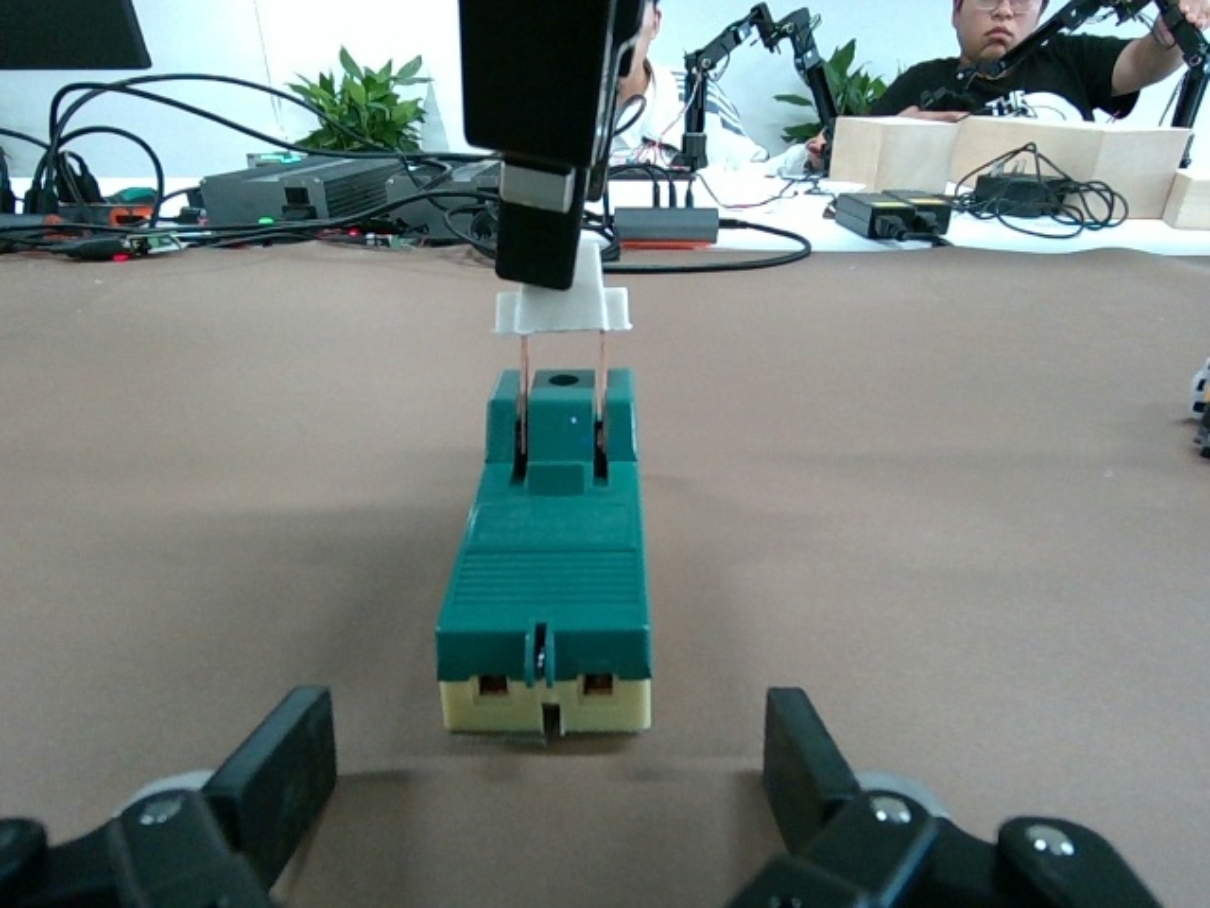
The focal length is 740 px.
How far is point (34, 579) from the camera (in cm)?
20.5
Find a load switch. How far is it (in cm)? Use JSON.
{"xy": [545, 587], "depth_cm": 15.5}
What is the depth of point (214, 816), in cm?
11.2
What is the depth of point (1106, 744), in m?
0.15
